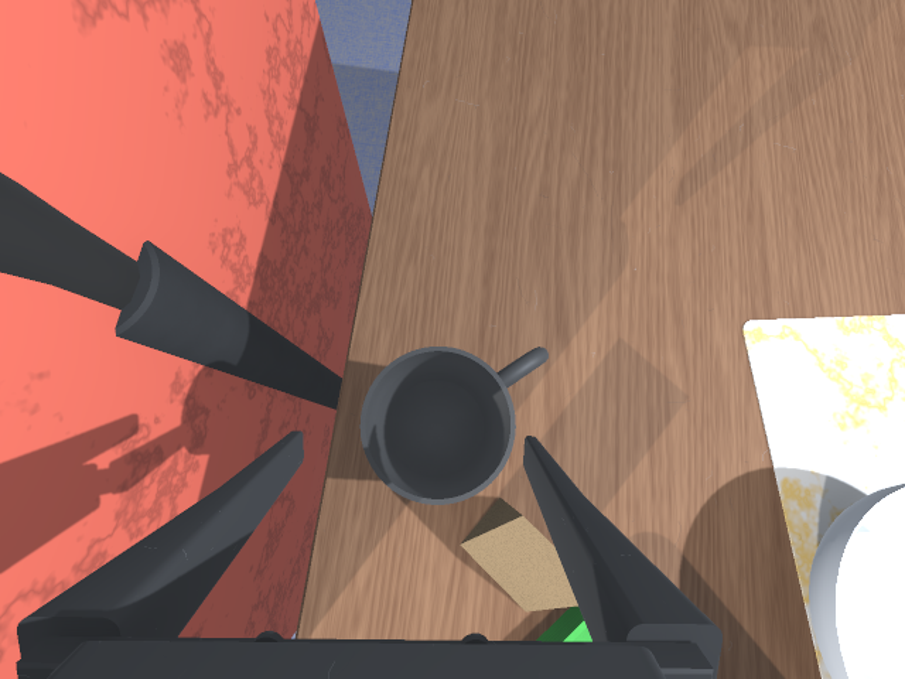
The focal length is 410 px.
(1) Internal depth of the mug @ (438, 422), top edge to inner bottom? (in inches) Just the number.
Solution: 3
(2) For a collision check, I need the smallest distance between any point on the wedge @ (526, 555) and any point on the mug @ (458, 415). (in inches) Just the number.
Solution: 1
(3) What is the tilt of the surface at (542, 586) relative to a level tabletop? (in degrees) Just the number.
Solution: 61
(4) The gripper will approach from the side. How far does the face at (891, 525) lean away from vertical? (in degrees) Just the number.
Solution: 53
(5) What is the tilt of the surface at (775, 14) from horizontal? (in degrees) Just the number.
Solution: 0
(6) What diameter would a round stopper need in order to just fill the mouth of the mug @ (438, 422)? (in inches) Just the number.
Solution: 3
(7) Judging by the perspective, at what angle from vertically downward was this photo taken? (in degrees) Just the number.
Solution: 14
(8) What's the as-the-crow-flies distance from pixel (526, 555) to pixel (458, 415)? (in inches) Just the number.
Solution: 4
